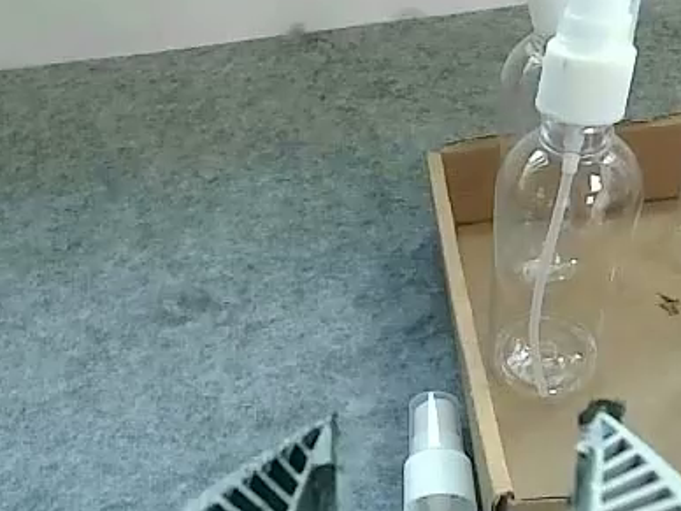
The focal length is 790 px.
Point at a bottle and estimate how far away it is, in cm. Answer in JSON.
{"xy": [567, 181], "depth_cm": 21.8}
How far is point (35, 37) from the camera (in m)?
0.449
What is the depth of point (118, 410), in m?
0.297
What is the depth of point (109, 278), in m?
0.342
